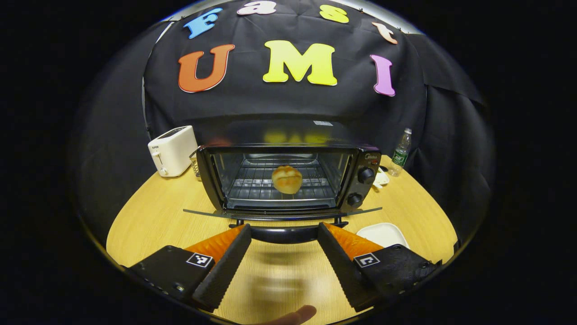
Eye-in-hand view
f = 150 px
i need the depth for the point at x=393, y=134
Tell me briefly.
Maybe 63.9 cm.

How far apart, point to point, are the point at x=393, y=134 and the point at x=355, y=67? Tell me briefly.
45.9 cm or so.

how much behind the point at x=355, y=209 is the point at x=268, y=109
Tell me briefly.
26.5 cm.

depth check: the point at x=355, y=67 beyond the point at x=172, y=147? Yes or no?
Yes.

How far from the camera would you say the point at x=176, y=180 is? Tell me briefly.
About 38.3 cm from the camera.

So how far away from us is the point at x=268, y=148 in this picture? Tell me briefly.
Roughly 20.8 cm.

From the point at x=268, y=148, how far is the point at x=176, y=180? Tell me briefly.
Looks like 39.9 cm.

